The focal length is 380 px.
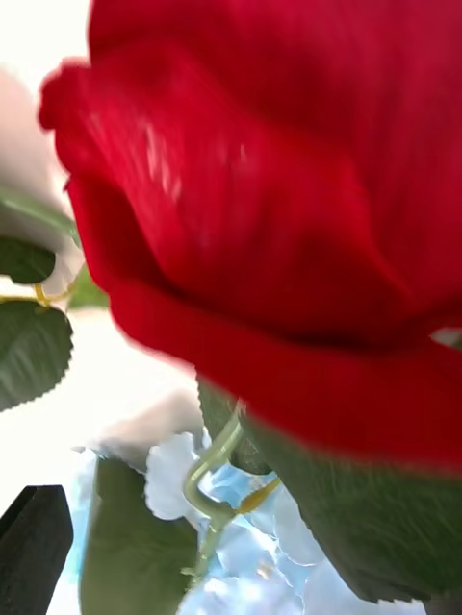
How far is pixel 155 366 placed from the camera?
0.493 ft

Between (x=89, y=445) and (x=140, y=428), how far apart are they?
0.137 ft

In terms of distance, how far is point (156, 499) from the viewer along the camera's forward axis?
16.2 centimetres

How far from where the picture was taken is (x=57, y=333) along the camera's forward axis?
110 mm

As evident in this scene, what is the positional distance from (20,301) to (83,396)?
73 millimetres

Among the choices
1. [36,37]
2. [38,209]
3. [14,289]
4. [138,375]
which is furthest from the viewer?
[138,375]

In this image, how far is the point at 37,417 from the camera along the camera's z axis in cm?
19.2

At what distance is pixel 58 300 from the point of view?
12.9 centimetres

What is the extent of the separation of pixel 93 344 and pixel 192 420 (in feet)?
0.194

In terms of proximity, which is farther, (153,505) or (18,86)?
(153,505)

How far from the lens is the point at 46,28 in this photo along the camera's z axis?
0.077m

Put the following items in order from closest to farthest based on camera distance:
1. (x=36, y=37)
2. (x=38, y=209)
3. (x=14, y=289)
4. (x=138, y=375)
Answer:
(x=36, y=37) → (x=38, y=209) → (x=14, y=289) → (x=138, y=375)

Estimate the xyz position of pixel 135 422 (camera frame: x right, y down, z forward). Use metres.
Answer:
(-0.044, 0.055, 0.183)

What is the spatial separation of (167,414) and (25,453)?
11.1 cm

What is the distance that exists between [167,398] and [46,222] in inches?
3.49

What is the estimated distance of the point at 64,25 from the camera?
3.01 inches

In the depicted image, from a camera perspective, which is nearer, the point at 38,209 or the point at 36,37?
the point at 36,37

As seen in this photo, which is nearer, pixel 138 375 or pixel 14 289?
pixel 14 289

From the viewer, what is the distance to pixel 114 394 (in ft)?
0.553

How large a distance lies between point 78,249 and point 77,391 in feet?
0.266

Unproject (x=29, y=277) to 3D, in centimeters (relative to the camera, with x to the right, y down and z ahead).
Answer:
(-5.8, -0.9, 11.1)

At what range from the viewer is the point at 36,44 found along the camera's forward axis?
3.12 inches

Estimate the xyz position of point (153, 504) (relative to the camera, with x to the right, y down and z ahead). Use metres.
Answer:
(-0.031, 0.085, 0.162)
